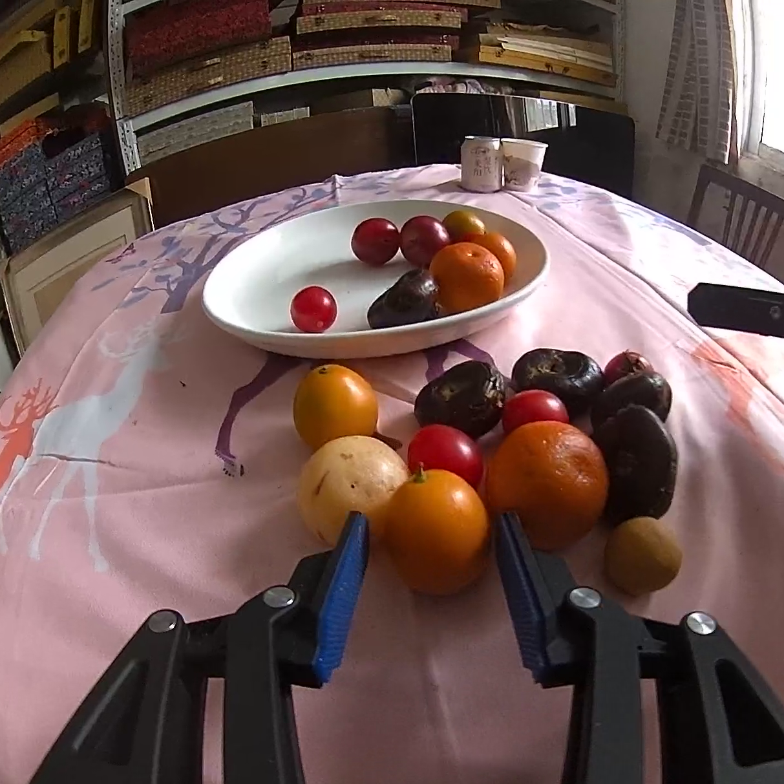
Input: To remove the part of the plate at column 249, row 289 from the shot by discarding one half, left or right, which half goes?
Output: left
Input: Sliding the round fruit at column 547, row 473 straight sideways out of the frame, which way is the shorter trip, left or right?
Output: right
Input: To protect a centred gripper from the plate at column 249, row 289, on which side should a bumper pad go, left or right?
Output: left
Input: If the photo is rotated 90 degrees clockwise, which ends up farther right: the round fruit at column 547, row 473 or the can at column 479, row 152?
Output: the can
Input: A hand reaching in from which edge of the photo is less likely to knock the round fruit at column 547, row 473, right or left?
Output: left
